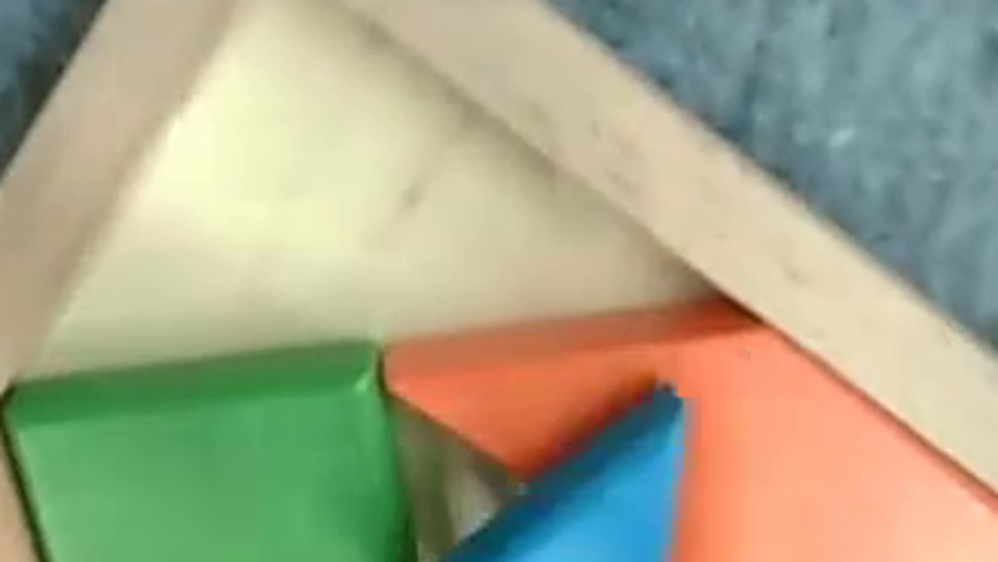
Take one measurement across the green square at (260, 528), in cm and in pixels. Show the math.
Real size ≈ 3.5 cm
Edge pixels: (45, 554), (406, 512)
Size in pixels = √((406 − 45)² + (554 − 512)²) = 363 px
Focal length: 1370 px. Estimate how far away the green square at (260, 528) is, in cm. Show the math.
Distance = focal length × real size ÷ size in pixels = 1370 × 3.5 ÷ 363 = 13.2 cm
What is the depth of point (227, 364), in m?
0.129
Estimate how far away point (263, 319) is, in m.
0.131
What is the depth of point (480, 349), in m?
0.126
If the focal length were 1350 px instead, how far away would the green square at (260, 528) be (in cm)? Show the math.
Distance = focal length × real size ÷ size in pixels = 1350 × 3.5 ÷ 363 = 13.0 cm
